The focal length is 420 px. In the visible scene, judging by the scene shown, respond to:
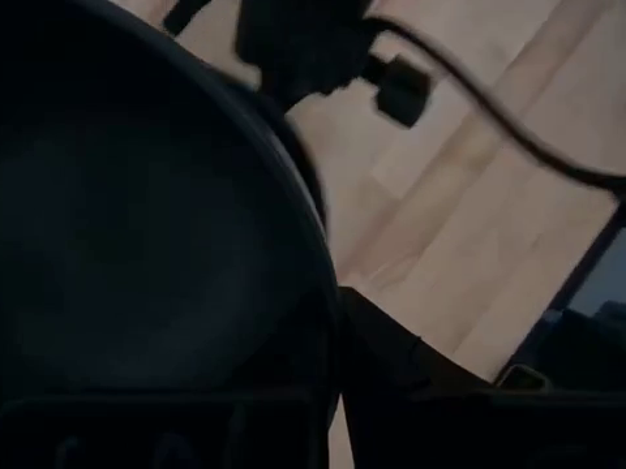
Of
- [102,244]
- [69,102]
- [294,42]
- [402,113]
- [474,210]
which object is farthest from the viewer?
[474,210]

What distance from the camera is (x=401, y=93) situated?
0.26 meters

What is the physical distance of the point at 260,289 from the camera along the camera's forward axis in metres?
0.13

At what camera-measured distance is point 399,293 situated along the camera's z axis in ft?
1.36

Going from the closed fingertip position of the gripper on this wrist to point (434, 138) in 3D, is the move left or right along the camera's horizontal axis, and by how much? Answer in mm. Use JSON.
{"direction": "right", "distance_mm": 112}

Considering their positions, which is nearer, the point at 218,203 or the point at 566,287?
the point at 218,203

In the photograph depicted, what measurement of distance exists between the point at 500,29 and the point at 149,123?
426 mm

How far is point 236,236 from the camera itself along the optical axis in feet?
0.43

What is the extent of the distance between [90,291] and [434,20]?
0.40m

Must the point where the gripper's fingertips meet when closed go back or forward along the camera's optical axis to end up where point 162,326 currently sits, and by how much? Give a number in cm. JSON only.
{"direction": "forward", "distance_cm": 3.6}

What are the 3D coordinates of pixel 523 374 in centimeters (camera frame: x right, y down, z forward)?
(20.7, 13.8, 41.9)

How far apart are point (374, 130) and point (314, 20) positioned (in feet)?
0.65

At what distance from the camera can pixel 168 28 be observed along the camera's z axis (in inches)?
13.72

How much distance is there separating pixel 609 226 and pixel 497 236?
14.3 cm

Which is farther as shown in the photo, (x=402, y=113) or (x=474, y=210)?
(x=474, y=210)

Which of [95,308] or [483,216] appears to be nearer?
[95,308]

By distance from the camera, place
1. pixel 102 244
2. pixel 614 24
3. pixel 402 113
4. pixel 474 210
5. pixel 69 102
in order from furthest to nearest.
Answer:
pixel 614 24 > pixel 474 210 > pixel 402 113 > pixel 102 244 > pixel 69 102

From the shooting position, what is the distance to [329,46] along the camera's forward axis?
209mm

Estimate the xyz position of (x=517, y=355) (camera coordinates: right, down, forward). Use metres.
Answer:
(0.215, 0.128, 0.450)

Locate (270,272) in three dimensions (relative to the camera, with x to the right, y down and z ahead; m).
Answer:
(-0.013, 0.012, 0.131)

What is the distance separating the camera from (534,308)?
45.5cm

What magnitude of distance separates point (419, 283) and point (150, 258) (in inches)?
12.76

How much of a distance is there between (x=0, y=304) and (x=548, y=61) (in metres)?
0.51

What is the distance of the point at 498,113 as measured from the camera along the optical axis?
1.421 feet

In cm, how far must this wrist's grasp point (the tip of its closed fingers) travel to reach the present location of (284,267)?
2.5

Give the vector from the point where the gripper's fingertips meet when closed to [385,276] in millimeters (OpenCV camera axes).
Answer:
(63, 21, 300)

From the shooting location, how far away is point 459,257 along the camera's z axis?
429 mm
